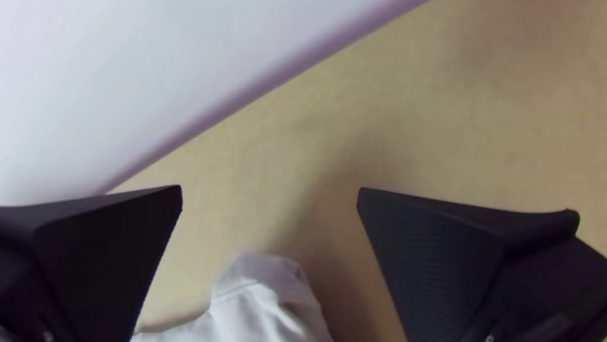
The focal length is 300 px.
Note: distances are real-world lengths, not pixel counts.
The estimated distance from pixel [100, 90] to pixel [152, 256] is 18.1cm.
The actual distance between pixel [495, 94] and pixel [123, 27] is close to 23.9cm.
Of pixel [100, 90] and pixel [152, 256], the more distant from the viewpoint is pixel [100, 90].
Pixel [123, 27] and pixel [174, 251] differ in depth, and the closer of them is pixel [123, 27].
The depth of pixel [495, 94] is 14.9cm.
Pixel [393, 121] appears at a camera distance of 17.7cm.
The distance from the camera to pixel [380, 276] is 16.9cm.
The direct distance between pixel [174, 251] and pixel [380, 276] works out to 17.8cm.
